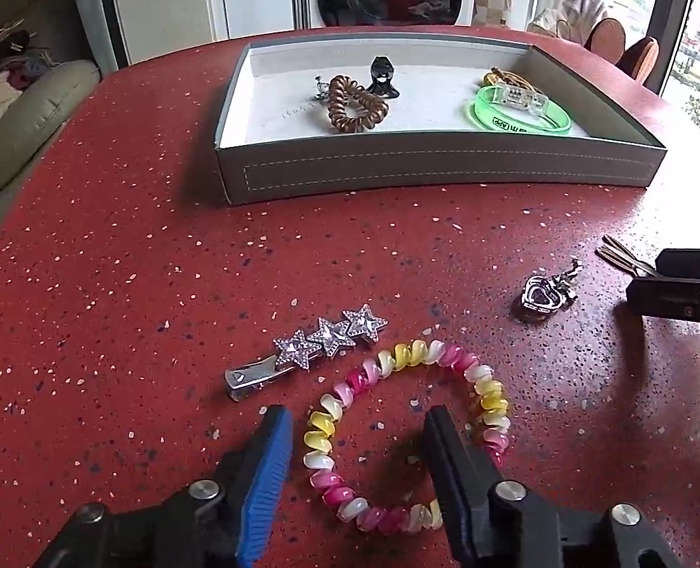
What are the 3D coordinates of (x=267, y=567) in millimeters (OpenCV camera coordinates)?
(-26, 86, 95)

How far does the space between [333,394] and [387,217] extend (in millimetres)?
97

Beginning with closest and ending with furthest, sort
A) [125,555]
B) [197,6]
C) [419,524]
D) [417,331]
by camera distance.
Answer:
[125,555]
[419,524]
[417,331]
[197,6]

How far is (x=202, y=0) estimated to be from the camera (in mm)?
785

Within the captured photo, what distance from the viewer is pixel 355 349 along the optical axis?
0.476ft

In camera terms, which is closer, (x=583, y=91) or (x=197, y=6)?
(x=583, y=91)

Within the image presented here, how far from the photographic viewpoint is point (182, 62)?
402 mm

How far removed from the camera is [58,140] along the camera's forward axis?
299 mm

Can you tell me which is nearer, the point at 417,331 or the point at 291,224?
the point at 417,331

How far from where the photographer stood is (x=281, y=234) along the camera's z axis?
18.6 centimetres

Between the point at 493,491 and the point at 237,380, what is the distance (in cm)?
9.0

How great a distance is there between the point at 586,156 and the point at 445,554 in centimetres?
22.3

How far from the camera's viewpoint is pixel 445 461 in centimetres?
8.6

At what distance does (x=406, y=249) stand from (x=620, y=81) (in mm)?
504

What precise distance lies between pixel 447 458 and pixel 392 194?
0.486 feet

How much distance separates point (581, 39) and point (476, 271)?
1143mm

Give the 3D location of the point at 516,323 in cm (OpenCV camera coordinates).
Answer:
(6.9, 1.6, 15.1)

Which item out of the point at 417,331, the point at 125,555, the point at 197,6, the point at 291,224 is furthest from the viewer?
the point at 197,6

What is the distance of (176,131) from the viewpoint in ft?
0.88

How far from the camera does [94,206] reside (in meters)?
0.22

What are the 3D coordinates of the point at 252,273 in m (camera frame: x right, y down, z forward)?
(-0.043, -0.005, 0.171)

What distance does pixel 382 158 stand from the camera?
7.49 inches
